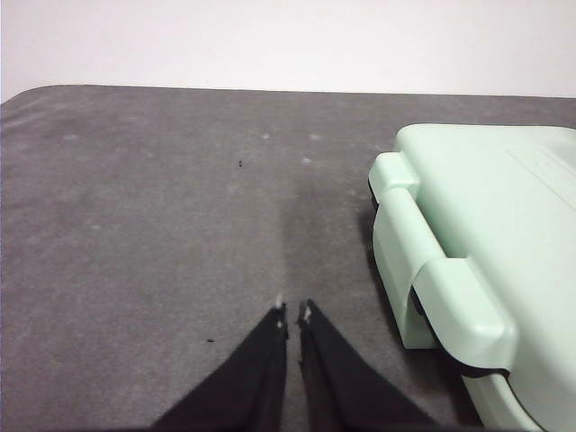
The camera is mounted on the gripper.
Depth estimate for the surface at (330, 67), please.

67.3 centimetres.

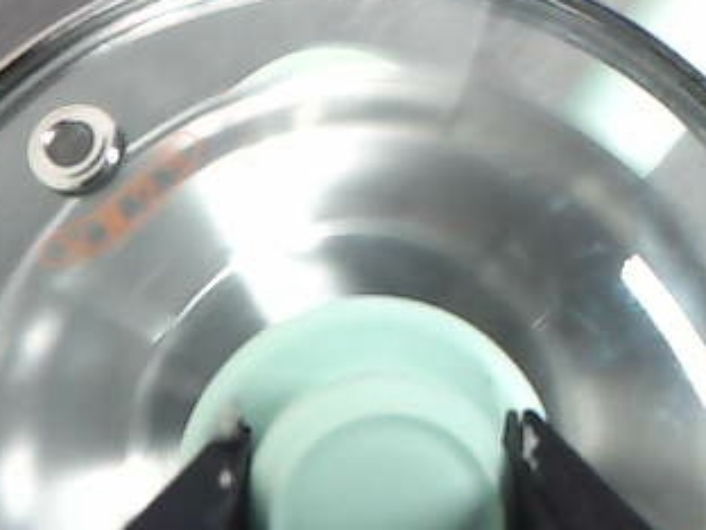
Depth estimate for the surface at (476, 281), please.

18.1 centimetres.

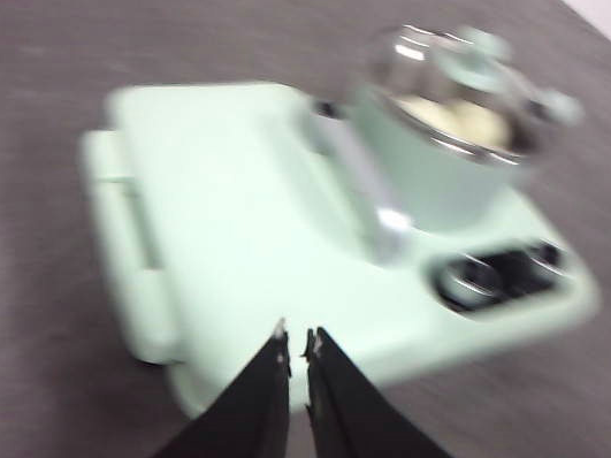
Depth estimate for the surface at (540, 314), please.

40.2 centimetres.

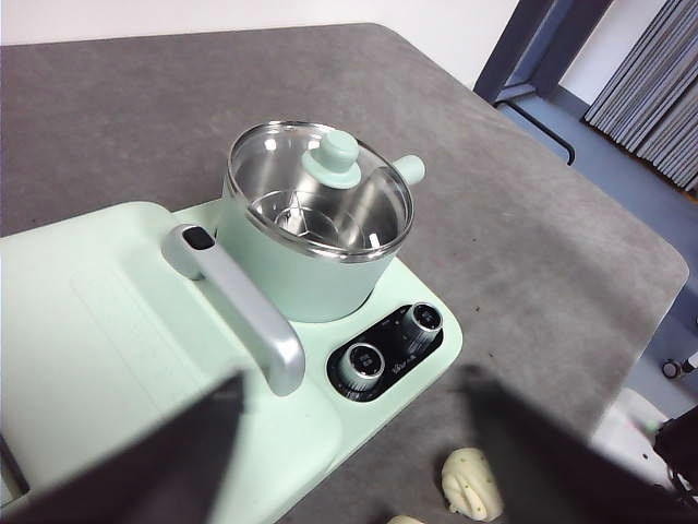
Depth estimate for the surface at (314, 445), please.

31.3 centimetres.

